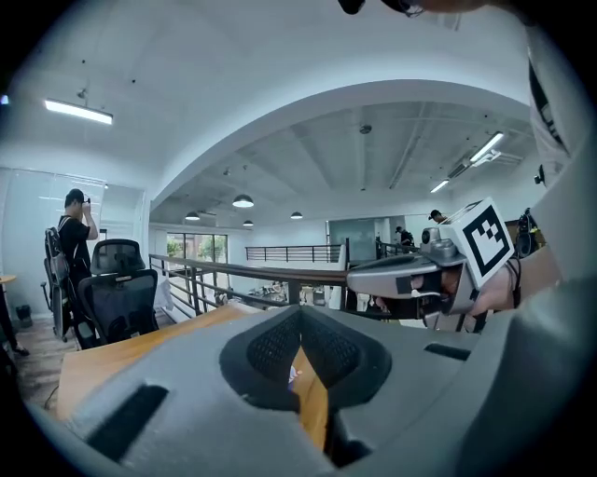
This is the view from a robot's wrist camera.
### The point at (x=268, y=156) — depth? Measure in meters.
Somewhere near 3.544 meters.

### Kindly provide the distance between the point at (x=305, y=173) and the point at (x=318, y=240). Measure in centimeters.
Straight line: 319.9 centimeters.

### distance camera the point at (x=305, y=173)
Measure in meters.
Depth: 4.630 meters.

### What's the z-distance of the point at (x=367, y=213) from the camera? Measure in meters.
Approximately 5.765 meters.

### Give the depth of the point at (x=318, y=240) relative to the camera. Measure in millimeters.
Close to 6649 millimeters.

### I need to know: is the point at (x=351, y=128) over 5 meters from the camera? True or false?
false

